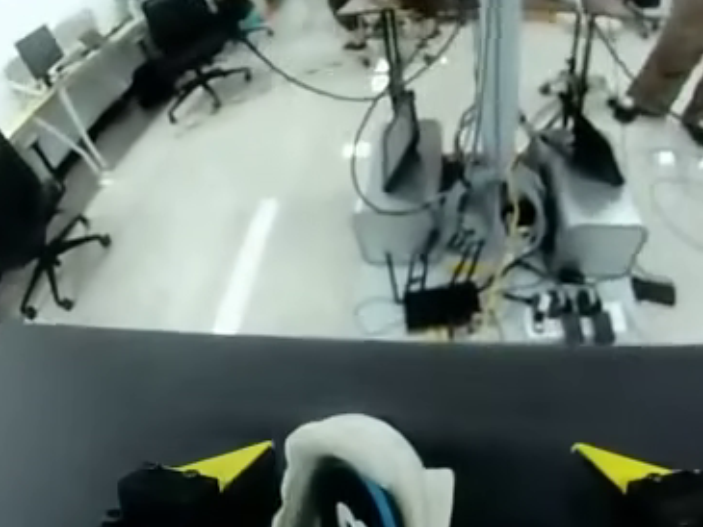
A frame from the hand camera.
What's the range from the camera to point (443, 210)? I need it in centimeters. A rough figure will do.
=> 102 cm
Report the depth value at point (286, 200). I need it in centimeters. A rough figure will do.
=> 167 cm
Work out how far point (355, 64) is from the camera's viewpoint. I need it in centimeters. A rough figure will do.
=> 243 cm
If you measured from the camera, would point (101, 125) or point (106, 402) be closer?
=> Point (106, 402)
